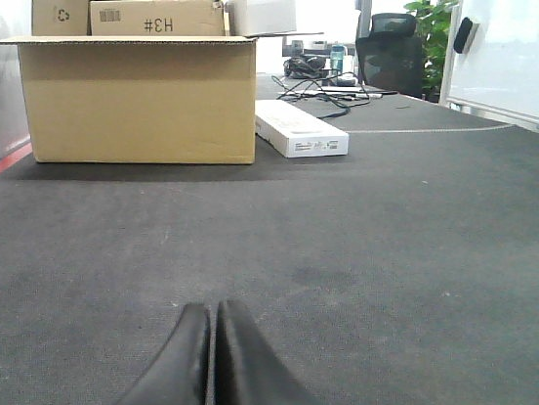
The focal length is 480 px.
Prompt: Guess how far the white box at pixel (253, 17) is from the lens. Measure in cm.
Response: 82.0

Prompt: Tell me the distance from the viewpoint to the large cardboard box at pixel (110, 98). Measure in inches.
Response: 36.4

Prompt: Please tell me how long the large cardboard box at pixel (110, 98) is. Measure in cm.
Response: 43.9

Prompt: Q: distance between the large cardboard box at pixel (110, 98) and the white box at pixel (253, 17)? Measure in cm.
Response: 30.7

